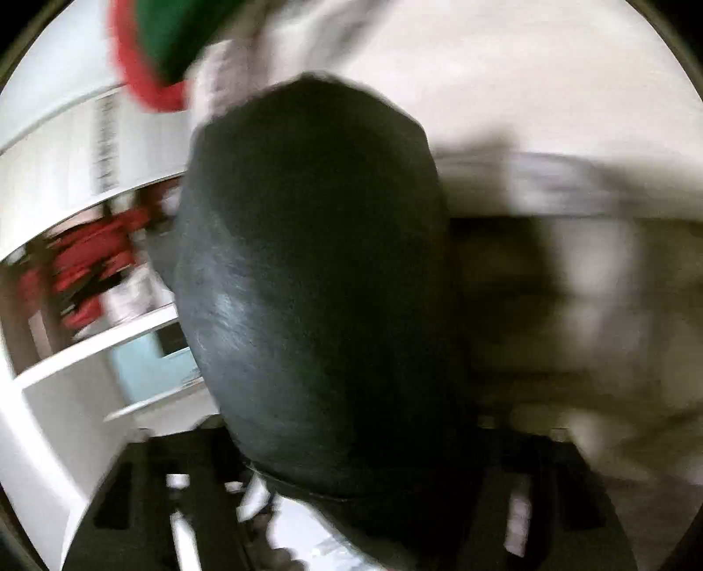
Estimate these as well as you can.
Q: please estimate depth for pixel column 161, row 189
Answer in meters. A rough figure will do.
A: 1.4 m.
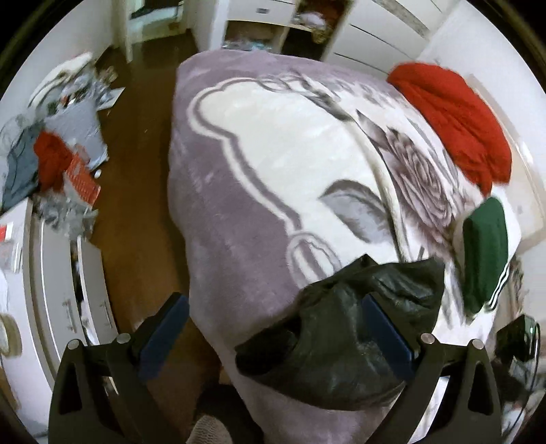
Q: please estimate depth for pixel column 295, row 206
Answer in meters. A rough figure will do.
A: 0.3 m.
